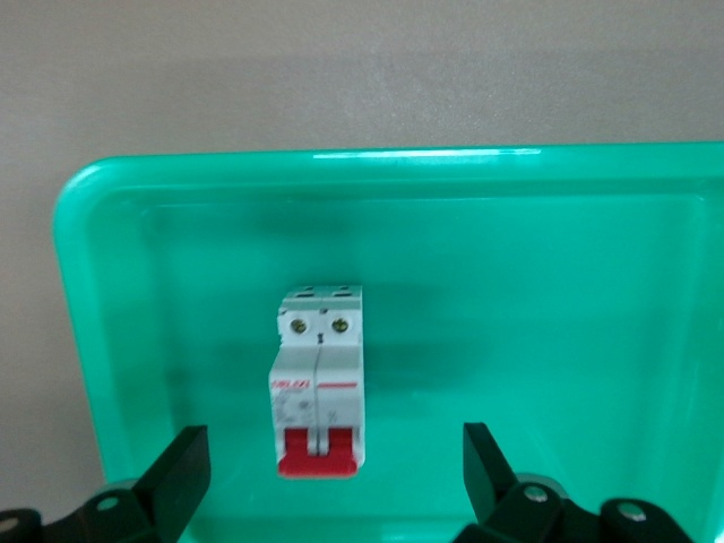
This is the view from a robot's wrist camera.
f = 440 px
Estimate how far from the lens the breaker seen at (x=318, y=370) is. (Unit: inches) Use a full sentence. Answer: The breaker seen at (x=318, y=370) lies at roughly 7 inches from the camera.
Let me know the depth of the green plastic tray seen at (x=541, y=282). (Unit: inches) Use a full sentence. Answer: The estimated depth of the green plastic tray seen at (x=541, y=282) from the camera is 9 inches.
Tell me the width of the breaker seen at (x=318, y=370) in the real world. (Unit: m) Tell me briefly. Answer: The breaker seen at (x=318, y=370) measures 0.04 metres across.
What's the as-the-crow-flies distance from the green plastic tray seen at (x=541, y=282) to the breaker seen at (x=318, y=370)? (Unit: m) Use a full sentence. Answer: The direct distance between the green plastic tray seen at (x=541, y=282) and the breaker seen at (x=318, y=370) works out to 0.12 metres.
